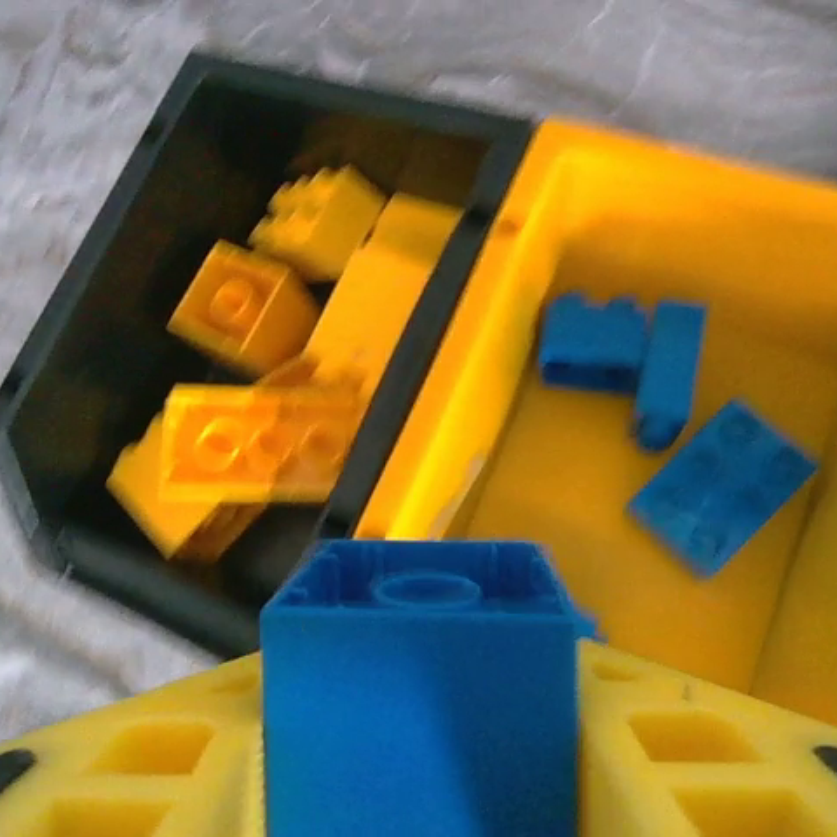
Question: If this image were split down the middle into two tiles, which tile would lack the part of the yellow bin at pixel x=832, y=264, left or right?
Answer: Left.

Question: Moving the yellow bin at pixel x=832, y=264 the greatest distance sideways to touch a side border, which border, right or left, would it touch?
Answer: Left.

